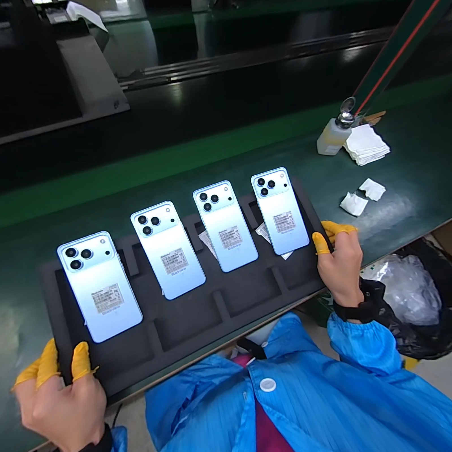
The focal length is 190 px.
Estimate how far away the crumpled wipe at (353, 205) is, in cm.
47.2
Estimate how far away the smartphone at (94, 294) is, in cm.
30.6
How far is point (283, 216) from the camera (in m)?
0.374
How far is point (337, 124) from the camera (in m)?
0.469
